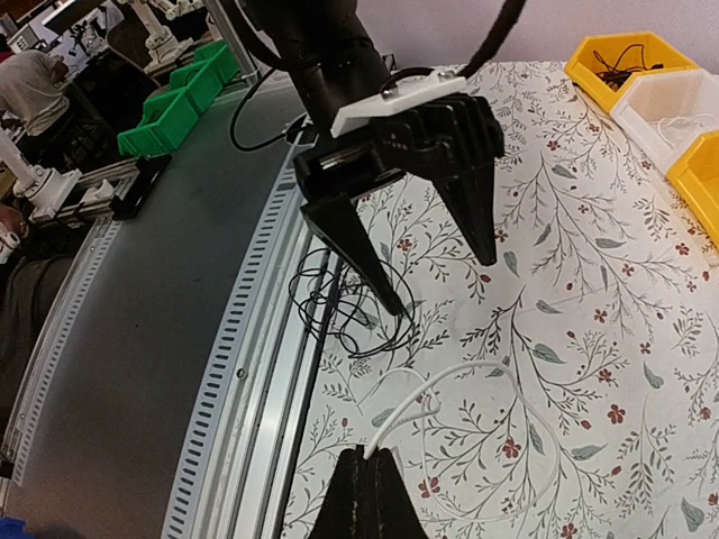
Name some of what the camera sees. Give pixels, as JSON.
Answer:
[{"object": "thin white wire", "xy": [472, 365]}]

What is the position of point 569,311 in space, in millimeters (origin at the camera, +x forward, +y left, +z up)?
(318, -193, -41)

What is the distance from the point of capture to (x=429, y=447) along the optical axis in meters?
0.291

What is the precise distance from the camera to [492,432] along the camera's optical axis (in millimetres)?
283

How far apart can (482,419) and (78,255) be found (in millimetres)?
756

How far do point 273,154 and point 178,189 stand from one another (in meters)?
0.192

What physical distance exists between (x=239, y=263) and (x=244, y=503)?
0.927 feet

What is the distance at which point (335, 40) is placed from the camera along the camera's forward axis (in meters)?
0.175

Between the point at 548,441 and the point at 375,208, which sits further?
the point at 375,208

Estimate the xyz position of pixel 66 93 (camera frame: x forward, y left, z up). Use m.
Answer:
(2.269, 2.406, 1.417)

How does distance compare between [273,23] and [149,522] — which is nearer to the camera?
[273,23]

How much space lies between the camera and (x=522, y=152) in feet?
1.436

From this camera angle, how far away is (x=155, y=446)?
1.163 feet

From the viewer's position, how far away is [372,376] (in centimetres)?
34.1

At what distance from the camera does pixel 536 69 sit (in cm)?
53.0

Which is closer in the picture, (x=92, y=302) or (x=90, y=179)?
(x=92, y=302)

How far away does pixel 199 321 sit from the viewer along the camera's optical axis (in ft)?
1.416

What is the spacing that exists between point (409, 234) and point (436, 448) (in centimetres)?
22.6
